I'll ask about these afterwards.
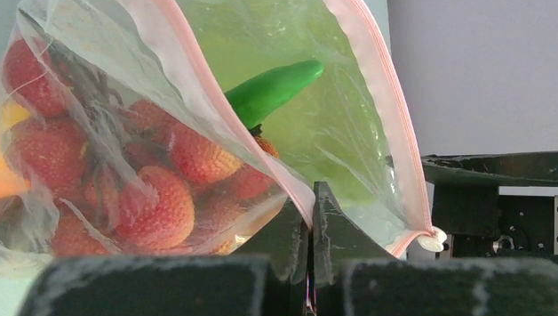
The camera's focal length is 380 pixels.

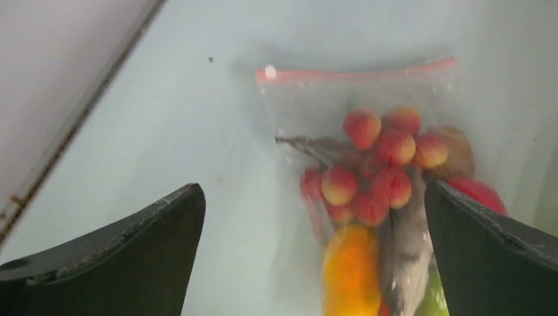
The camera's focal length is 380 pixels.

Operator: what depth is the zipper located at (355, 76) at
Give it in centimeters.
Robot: about 49.1 cm
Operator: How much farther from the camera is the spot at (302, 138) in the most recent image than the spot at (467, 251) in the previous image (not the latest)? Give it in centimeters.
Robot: 19.8 cm
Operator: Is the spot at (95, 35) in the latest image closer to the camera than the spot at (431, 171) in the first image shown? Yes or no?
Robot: no
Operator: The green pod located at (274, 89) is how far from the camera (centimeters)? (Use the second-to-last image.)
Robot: about 18.6 cm
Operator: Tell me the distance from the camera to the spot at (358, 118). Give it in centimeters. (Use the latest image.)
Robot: about 39.4 cm
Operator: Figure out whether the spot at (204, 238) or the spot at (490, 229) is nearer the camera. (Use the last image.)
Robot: the spot at (490, 229)
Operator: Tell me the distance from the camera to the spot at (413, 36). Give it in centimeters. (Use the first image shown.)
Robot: about 87.6 cm
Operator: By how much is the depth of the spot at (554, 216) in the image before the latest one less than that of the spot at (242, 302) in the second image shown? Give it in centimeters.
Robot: 17.4 cm
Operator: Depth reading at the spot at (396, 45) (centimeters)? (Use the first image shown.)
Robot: about 90.4 cm
